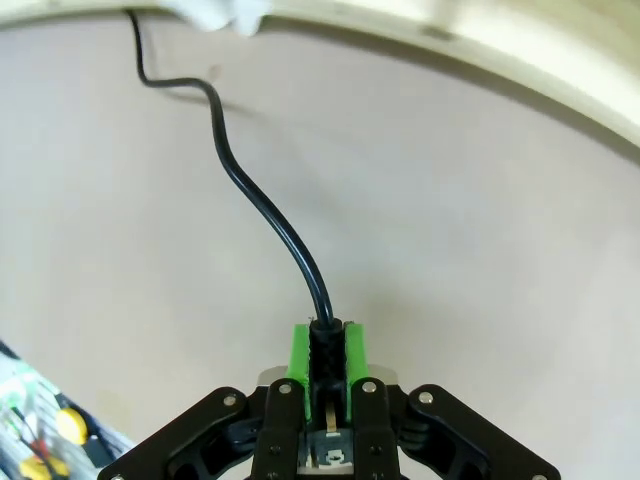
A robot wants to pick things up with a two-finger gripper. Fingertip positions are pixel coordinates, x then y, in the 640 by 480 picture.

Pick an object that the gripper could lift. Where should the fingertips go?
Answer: [[203, 146], [243, 112]]

